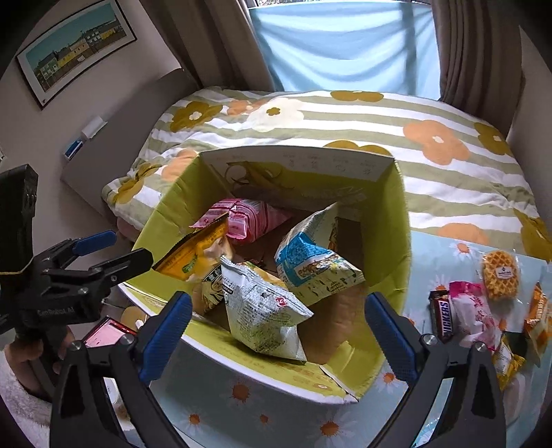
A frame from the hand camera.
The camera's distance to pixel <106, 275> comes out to 102 mm.
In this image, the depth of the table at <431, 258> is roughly 255 mm.
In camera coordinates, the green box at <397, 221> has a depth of 182 mm.
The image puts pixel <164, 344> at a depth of 76 mm.
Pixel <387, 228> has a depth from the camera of 203 mm.
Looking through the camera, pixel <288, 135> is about 793 mm away.
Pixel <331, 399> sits 112 mm from the camera.
